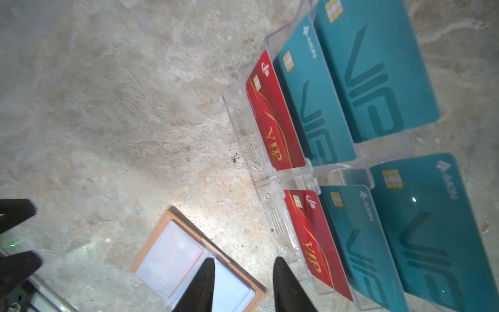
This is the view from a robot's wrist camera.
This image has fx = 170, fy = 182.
Q1. A box must be placed so both the red credit card at pixel [264, 92] and the teal card at pixel [427, 219] are to its right in the image. Which one should it sit just beside, the teal card at pixel [427, 219] or the red credit card at pixel [264, 92]?
A1. The red credit card.

Q2. Which is nearer to bumping into the top border of the picture: the teal card at pixel [427, 219] or the red credit card at pixel [264, 92]?
A2. The red credit card.

Q3. Sweeping your eyes left to right across the picture, which one do you see second, the teal card at pixel [427, 219] or the red credit card at pixel [264, 92]?
A3. The teal card.

